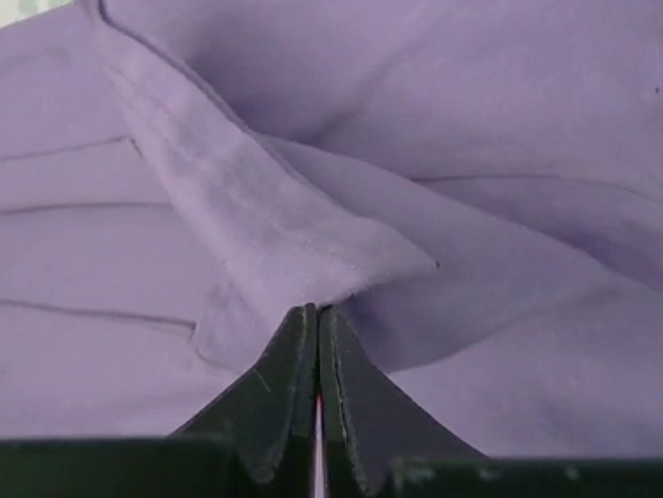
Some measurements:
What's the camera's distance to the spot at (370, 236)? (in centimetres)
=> That's 17.6 cm.
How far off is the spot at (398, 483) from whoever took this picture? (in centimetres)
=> That's 3.5 cm.
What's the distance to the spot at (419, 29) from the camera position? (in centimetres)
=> About 25.1 cm.
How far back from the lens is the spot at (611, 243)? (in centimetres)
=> Approximately 22.2 cm.
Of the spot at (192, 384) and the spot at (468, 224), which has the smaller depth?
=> the spot at (468, 224)
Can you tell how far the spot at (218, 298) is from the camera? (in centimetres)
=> 30.5 cm from the camera.
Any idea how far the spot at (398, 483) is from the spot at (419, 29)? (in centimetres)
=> About 23.6 cm apart.
